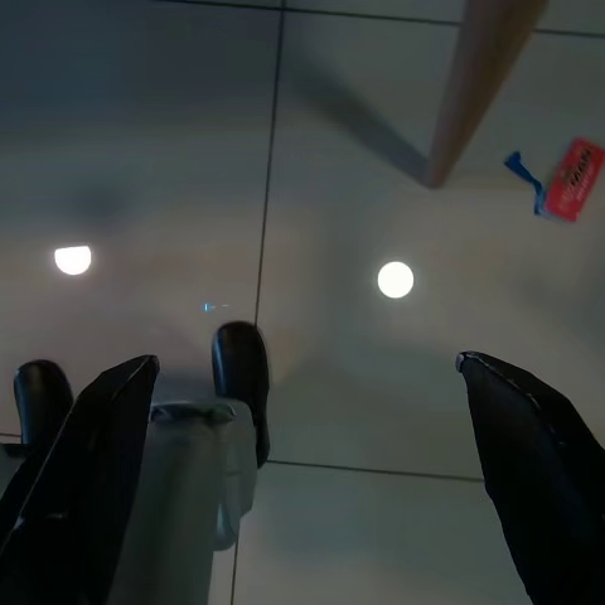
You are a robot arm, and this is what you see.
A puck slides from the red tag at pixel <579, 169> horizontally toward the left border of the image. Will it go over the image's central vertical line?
yes
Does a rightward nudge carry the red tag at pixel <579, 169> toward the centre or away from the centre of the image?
away from the centre
